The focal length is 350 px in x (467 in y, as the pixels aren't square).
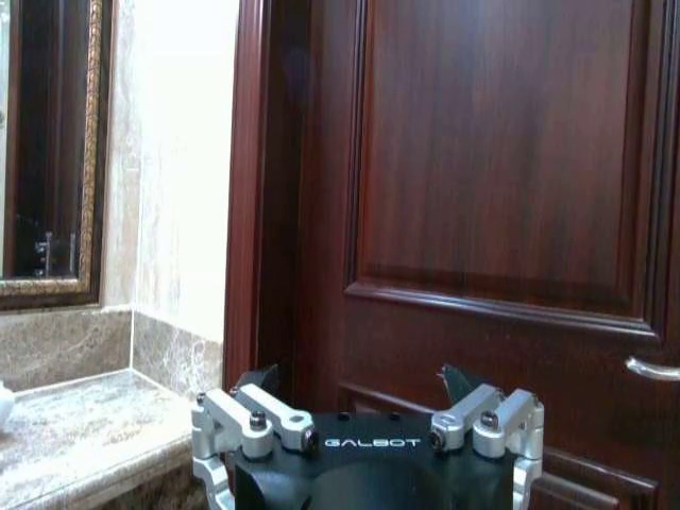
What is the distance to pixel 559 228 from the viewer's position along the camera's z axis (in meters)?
0.447

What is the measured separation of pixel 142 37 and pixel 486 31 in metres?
0.824

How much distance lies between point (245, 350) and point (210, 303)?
0.132 meters

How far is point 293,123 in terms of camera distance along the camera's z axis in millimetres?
670

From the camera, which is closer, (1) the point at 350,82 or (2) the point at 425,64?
(2) the point at 425,64

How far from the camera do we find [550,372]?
446mm

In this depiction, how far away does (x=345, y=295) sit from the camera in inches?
24.71

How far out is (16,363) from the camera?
2.218 ft

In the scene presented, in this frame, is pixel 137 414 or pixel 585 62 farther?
pixel 137 414

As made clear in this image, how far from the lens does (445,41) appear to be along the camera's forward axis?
0.542 m

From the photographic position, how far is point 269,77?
0.621 m

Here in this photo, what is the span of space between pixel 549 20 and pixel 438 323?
34.9 cm

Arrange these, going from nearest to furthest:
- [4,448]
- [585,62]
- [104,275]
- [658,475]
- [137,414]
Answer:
1. [658,475]
2. [585,62]
3. [4,448]
4. [137,414]
5. [104,275]

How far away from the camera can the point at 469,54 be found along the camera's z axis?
0.521 m

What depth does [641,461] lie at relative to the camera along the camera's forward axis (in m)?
0.393

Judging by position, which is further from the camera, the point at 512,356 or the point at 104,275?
the point at 104,275

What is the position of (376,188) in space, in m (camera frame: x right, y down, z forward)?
(0.057, -0.092, 0.602)

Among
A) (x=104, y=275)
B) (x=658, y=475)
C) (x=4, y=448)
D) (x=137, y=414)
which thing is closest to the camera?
(x=658, y=475)

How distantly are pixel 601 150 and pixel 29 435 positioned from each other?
0.898 m

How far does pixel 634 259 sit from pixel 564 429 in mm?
176

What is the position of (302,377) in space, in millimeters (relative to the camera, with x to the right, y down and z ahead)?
(-82, 175, 676)

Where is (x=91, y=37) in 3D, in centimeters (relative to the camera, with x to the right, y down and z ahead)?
(-56.2, -36.9, 76.4)

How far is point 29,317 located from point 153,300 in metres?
0.221
